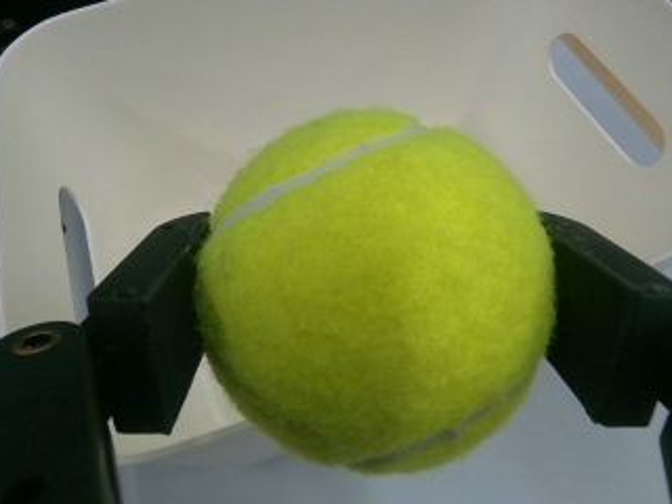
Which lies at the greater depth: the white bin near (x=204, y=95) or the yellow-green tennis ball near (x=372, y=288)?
white bin

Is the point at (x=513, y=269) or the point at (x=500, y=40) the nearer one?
point at (x=513, y=269)

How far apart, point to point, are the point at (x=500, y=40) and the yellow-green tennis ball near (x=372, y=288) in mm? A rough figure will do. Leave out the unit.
255

